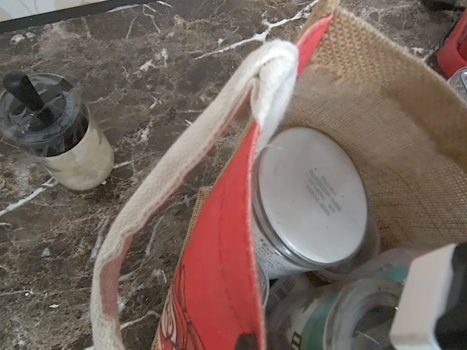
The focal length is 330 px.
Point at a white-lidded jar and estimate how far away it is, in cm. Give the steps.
Pixel: (309, 194)
Edges: (294, 128), (318, 268)
Size in the image = √((318 − 294)² + (268 − 128)²) = 142 px
Actual size ≈ 8.1 cm
Depth = focal length × actual size ÷ size in the image = 330 × 8.1 ÷ 142 = 18.8 cm
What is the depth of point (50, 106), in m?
0.266
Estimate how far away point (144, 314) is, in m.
0.323
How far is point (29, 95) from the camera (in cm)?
24.6
